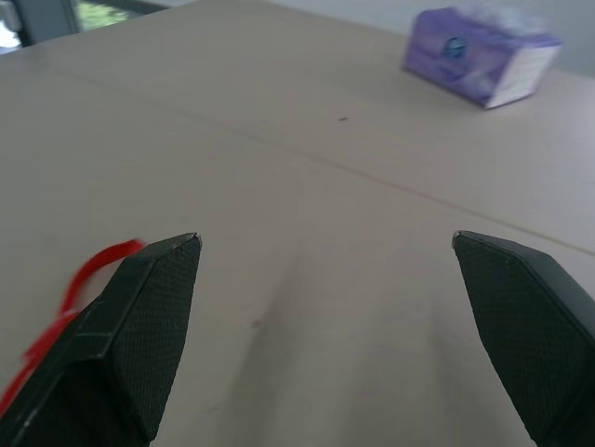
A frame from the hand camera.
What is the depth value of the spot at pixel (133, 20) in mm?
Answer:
485
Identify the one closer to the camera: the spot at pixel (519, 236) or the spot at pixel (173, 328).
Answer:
spot at pixel (173, 328)
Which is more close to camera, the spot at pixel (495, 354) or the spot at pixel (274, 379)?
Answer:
spot at pixel (495, 354)
